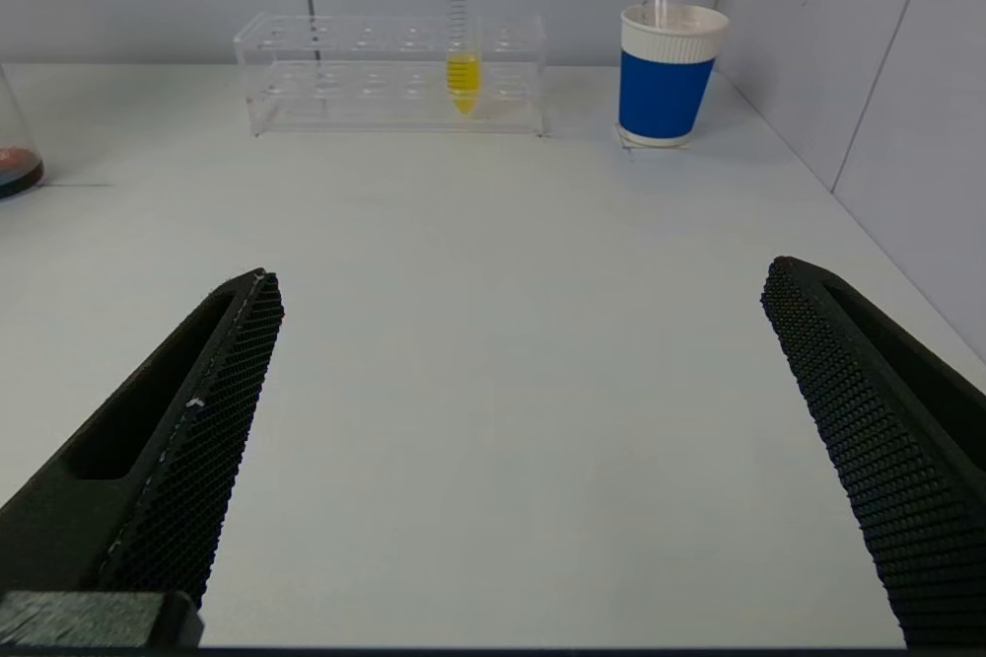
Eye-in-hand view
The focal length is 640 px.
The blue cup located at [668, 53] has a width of 6.3 centimeters.
